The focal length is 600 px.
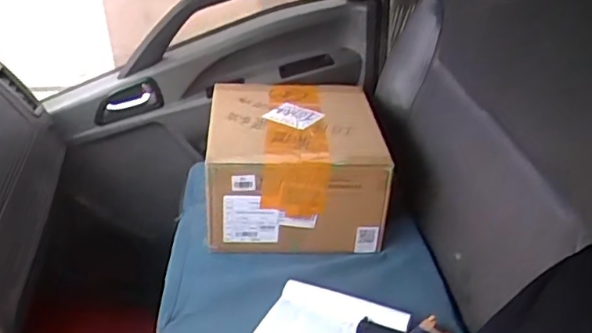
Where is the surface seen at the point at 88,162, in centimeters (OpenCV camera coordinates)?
(-48.1, -1.0, 138.6)

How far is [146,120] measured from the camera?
1.375m

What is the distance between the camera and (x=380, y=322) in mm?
930

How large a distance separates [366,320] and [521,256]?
0.252 m

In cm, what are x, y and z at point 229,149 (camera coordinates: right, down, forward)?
(-11.6, -2.9, 103.8)

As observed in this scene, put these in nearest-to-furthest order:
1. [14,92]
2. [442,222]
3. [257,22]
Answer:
[442,222]
[14,92]
[257,22]

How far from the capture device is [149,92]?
4.434ft

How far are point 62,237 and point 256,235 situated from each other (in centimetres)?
61.0

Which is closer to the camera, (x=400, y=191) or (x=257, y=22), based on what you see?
(x=400, y=191)

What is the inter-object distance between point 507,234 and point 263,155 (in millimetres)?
422

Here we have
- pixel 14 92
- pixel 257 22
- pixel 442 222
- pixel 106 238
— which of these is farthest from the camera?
pixel 106 238

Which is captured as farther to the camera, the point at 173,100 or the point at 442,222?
the point at 173,100

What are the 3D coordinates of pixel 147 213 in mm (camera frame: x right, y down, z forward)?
(-369, 116, 1490)

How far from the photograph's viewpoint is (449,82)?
110.7cm

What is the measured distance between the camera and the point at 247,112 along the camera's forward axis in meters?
1.172

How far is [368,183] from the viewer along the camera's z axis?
3.418ft

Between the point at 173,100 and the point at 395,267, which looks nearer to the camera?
the point at 395,267

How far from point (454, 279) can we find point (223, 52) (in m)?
0.725

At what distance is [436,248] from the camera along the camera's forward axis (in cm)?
104.7

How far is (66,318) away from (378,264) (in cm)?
85.4

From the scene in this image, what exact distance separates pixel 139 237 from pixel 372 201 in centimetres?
70.6

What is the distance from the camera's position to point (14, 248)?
43.37 inches

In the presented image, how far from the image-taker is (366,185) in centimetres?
104.3
